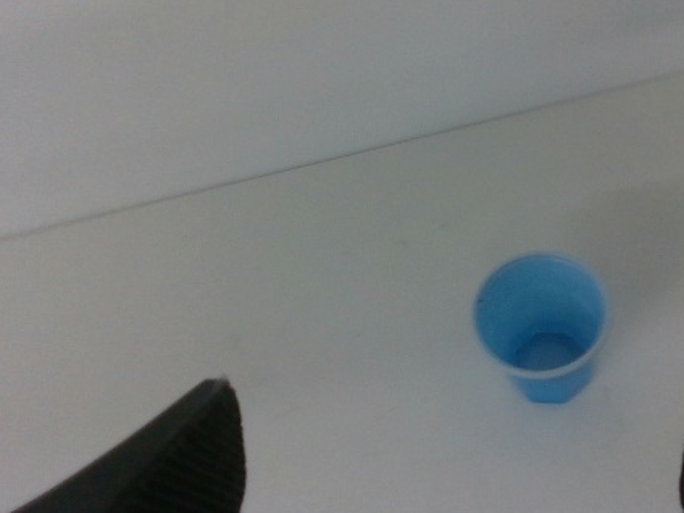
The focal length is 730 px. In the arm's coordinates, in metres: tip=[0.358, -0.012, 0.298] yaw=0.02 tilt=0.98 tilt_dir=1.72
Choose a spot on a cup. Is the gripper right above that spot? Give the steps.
Cup: at (542, 329)
Spot straight below the gripper: below the picture
Error right in the picture ≈ 0.010 m
Error up in the picture ≈ 0.171 m
Picture right, in the arm's axes = (cos(yaw), sin(yaw)) = (cos(0.02), sin(0.02)) = (1.000, 0.020)
Picture up, in the arm's axes = (-sin(yaw), cos(yaw)) = (-0.020, 1.000)
Move = error right · picture right + error up · picture up = 0.010 · (1.000, 0.020) + 0.171 · (-0.020, 1.000) = (0.007, 0.171) m
Target = tip + move = (0.358, -0.012) + (0.007, 0.171) = (0.365, 0.159) m
Distance to move = √(0.007² + 0.171²) = 0.171 m
Lined up (within 0.02 m)? 0.171 ≥ 0.02, so no
